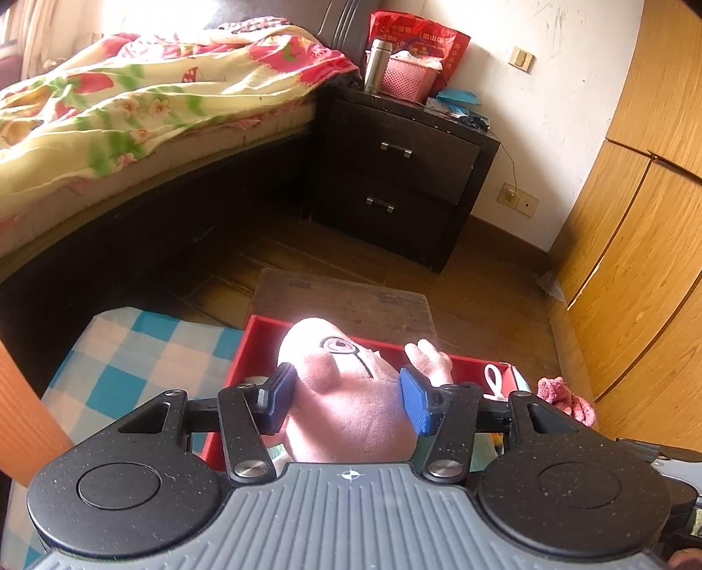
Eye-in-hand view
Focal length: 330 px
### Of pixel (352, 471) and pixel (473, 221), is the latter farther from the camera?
Yes.

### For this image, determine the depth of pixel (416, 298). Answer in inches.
20.8

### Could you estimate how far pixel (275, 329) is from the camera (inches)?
12.2

